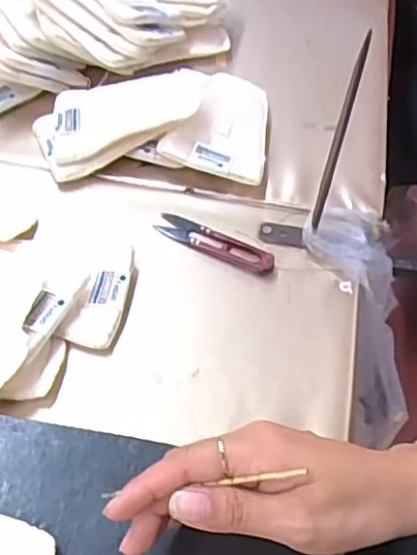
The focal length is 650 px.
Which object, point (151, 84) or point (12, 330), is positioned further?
point (151, 84)

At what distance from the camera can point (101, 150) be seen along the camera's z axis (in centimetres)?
54.1

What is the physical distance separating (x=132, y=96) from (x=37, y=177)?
0.11 metres

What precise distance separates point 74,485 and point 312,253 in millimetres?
256

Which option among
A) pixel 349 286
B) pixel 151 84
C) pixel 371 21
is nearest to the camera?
pixel 349 286

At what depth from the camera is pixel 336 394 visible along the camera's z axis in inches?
17.81

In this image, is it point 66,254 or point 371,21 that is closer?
point 66,254

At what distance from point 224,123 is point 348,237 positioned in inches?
5.72

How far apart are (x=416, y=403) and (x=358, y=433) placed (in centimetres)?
67.5

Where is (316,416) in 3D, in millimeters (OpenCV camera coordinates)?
(73, 94, 438)

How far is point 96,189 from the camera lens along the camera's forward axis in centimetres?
55.4

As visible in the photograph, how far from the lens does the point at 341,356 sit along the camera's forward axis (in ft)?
1.56

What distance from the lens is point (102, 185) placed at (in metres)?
0.56

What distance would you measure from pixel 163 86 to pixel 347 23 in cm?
26.8

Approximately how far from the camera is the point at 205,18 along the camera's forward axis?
0.67m

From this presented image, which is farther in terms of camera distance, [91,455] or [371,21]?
[371,21]

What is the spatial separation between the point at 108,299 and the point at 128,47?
0.25 m

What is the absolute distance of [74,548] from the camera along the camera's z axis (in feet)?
1.15

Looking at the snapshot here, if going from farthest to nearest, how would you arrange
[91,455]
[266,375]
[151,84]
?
[151,84] > [266,375] > [91,455]

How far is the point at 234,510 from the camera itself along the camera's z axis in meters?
0.29

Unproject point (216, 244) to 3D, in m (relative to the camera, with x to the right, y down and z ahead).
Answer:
(0.006, -0.026, 0.516)

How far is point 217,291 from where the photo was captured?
0.50m

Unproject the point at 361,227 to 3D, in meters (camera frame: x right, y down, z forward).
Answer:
(0.124, -0.040, 0.536)
